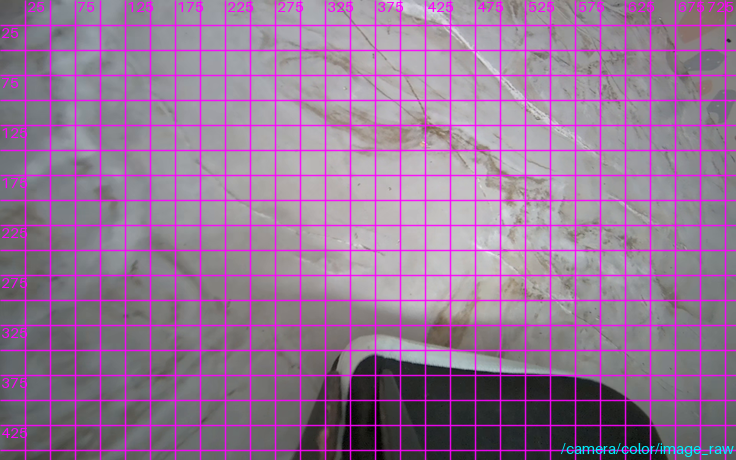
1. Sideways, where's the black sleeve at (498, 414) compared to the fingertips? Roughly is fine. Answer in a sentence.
The off-center distance of the black sleeve at (498, 414) from the gripper centerline is 7 cm to the right.
